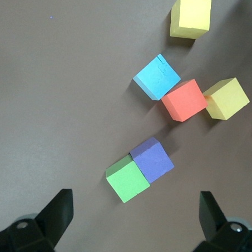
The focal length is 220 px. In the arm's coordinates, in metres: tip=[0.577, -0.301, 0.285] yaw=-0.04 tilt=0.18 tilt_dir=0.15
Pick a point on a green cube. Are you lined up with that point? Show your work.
Green cube: pixel (127, 178)
Going straight down, the gripper lands at: (121, 143)
Gap right in the picture ~ 0.009 m
Gap up in the picture ~ -0.057 m
Picture right, in the arm's axes = (cos(yaw), sin(yaw)) = (cos(-0.04), sin(-0.04)) = (0.999, -0.040)
Picture up, in the arm's axes = (-sin(yaw), cos(yaw)) = (0.040, 0.999)
Move = gap right * picture right + gap up * picture up = 0.009 * (0.999, -0.040) + (-0.057) * (0.040, 0.999) = (0.007, -0.057) m
Goal = tip + move = (0.577, -0.301) + (0.007, -0.057) = (0.584, -0.358) m
Length of the move = sqrt(0.007**2 + (-0.057)**2) = 0.057 m
Lined up (within 0.02 m)? 0.057 >= 0.02, so no
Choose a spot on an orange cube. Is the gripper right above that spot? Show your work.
Orange cube: pixel (184, 99)
Going straight down, the gripper lands at: (121, 143)
Gap right in the picture ~ 0.120 m
Gap up in the picture ~ 0.087 m
Picture right, in the arm's axes = (cos(yaw), sin(yaw)) = (cos(-0.04), sin(-0.04)) = (0.999, -0.040)
Picture up, in the arm's axes = (-sin(yaw), cos(yaw)) = (0.040, 0.999)
Move = gap right * picture right + gap up * picture up = 0.120 * (0.999, -0.040) + 0.087 * (0.040, 0.999) = (0.123, 0.082) m
Goal = tip + move = (0.577, -0.301) + (0.123, 0.082) = (0.700, -0.219) m
Length of the move = sqrt(0.123**2 + 0.082**2) = 0.148 m
Lined up (within 0.02 m)? 0.148 >= 0.02, so no
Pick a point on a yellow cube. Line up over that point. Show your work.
Yellow cube: pixel (226, 98)
Going straight down, the gripper lands at: (121, 143)
Gap right in the picture ~ 0.206 m
Gap up in the picture ~ 0.089 m
Picture right, in the arm's axes = (cos(yaw), sin(yaw)) = (cos(-0.04), sin(-0.04)) = (0.999, -0.040)
Picture up, in the arm's axes = (-sin(yaw), cos(yaw)) = (0.040, 0.999)
Move = gap right * picture right + gap up * picture up = 0.206 * (0.999, -0.040) + 0.089 * (0.040, 0.999) = (0.209, 0.081) m
Goal = tip + move = (0.577, -0.301) + (0.209, 0.081) = (0.786, -0.220) m
Length of the move = sqrt(0.209**2 + 0.081**2) = 0.224 m
Lined up before moving (within 0.02 m)? 0.224 >= 0.02, so no
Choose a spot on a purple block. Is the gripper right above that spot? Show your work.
Purple block: pixel (152, 160)
Going straight down, the gripper lands at: (121, 143)
Gap right in the picture ~ 0.056 m
Gap up in the picture ~ -0.024 m
Picture right, in the arm's axes = (cos(yaw), sin(yaw)) = (cos(-0.04), sin(-0.04)) = (0.999, -0.040)
Picture up, in the arm's axes = (-sin(yaw), cos(yaw)) = (0.040, 0.999)
Move = gap right * picture right + gap up * picture up = 0.056 * (0.999, -0.040) + (-0.024) * (0.040, 0.999) = (0.055, -0.026) m
Goal = tip + move = (0.577, -0.301) + (0.055, -0.026) = (0.632, -0.327) m
Length of the move = sqrt(0.055**2 + (-0.026)**2) = 0.061 m
Lined up (within 0.02 m)? 0.061 >= 0.02, so no
